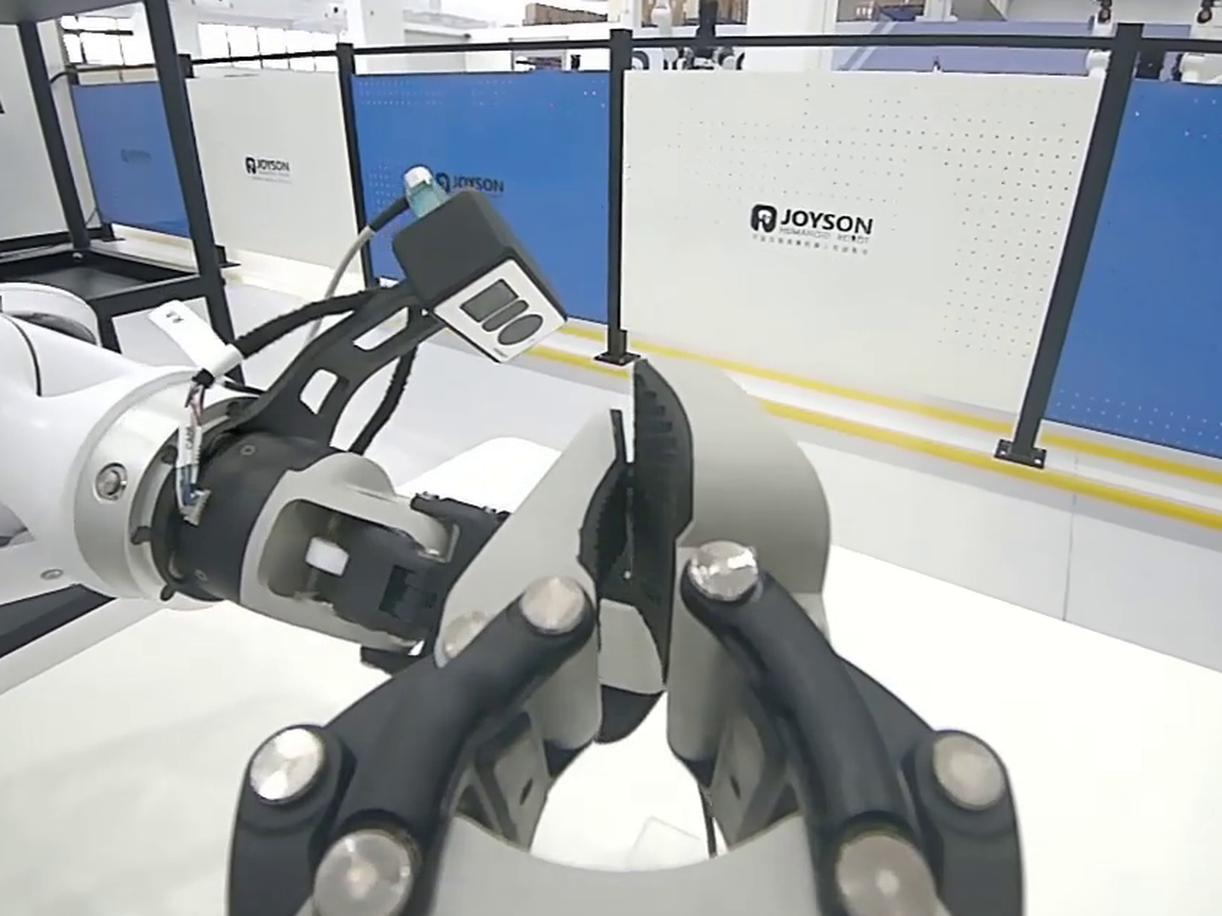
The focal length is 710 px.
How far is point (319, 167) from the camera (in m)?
2.66
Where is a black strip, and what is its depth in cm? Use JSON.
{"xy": [1124, 55], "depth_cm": 149.4}
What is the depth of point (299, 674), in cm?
46.7
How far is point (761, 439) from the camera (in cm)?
10.4
